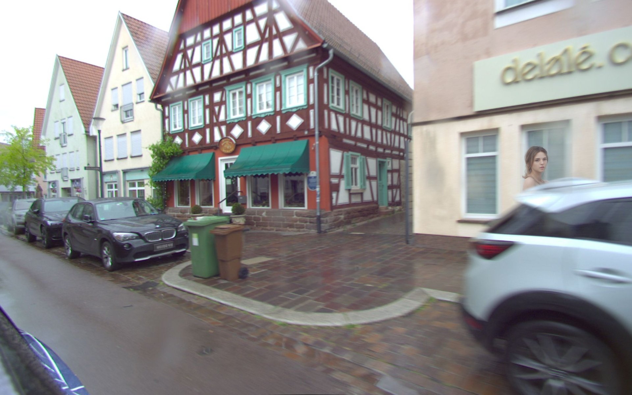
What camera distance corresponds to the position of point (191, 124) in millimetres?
14659

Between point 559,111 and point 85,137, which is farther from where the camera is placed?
point 85,137

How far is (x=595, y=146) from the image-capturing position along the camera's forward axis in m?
5.68

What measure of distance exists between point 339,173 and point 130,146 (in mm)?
14040

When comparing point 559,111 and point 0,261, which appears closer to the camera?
point 559,111

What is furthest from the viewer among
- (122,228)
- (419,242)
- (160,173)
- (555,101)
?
(160,173)

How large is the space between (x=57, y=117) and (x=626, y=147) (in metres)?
35.2

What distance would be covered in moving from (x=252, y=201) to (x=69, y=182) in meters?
22.1

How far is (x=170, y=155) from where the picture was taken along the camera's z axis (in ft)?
51.7

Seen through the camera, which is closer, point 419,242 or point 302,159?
point 419,242

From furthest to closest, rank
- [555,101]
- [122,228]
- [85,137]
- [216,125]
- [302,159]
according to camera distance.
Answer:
[85,137]
[216,125]
[302,159]
[122,228]
[555,101]

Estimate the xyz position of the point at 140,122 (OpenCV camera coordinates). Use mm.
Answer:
(-9607, -4026, 18531)

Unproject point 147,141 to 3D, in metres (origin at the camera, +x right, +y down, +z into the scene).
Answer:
(-9.04, -2.94, 18.18)

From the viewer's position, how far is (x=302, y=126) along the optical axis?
36.6 ft

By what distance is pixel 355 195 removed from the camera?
1264 cm

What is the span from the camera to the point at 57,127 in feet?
91.3

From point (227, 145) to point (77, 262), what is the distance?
6812 mm

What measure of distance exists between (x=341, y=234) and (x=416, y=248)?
9.39 ft

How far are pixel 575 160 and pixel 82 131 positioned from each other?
2891 centimetres

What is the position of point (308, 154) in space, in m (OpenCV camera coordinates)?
(-0.08, -1.38, 11.15)

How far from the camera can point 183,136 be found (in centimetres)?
1503

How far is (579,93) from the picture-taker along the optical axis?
5.75 meters

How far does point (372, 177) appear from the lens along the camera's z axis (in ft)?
46.5
